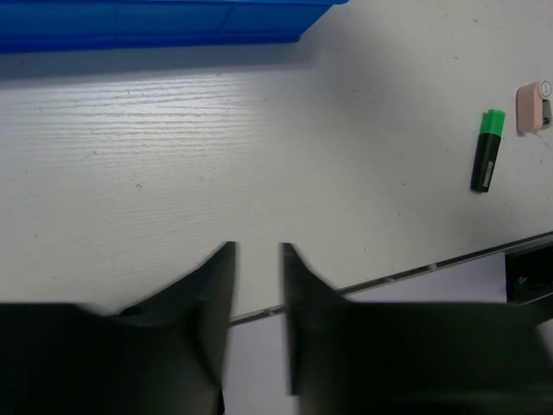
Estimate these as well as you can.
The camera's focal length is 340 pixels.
> Which way should the end effector shift to line up with the blue tray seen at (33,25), left or right?
To line up with the blue tray, the gripper must shift left.
> How far is it, along the gripper's heading, from the fingertips to the blue tray?
Ignoring sideways offset, the blue tray is ahead of the fingertips along the approach axis by 0.153 m.
